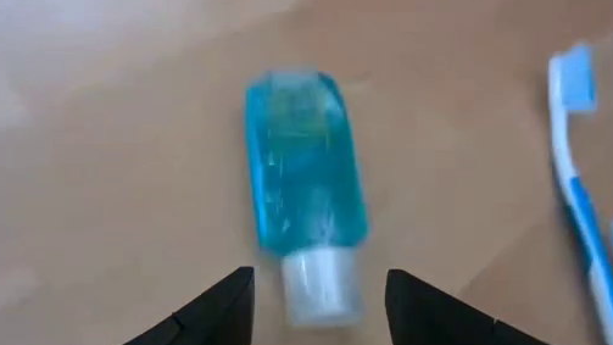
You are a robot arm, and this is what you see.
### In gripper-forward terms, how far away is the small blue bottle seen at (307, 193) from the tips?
Around 0.9in forward.

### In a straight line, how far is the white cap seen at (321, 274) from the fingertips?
My estimate: 0.2in.

